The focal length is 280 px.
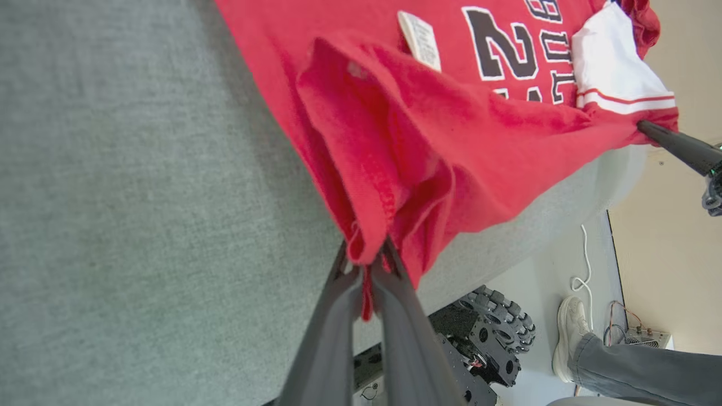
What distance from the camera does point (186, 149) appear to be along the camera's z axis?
92 mm

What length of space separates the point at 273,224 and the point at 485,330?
596 mm

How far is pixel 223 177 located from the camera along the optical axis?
0.319 feet

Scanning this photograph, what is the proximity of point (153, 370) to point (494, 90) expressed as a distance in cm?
21.2

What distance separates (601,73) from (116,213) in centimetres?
35.2

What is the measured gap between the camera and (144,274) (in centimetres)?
8.5

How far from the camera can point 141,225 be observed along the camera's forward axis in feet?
0.278

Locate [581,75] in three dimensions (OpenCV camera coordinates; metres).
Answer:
(0.194, -0.104, 0.235)

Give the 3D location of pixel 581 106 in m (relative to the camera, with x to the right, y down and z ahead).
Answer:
(0.194, -0.077, 0.237)

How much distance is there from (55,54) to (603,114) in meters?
0.348

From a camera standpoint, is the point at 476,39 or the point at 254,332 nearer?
the point at 254,332

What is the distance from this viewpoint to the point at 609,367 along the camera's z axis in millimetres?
1054

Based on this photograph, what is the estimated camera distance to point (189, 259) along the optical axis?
91 mm

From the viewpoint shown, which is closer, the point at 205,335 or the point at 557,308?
the point at 205,335

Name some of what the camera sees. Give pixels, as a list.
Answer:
- garment (428, 158)

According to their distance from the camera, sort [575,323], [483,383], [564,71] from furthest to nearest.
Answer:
[575,323]
[483,383]
[564,71]

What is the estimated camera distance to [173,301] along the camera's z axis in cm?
8.8

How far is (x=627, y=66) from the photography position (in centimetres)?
25.8
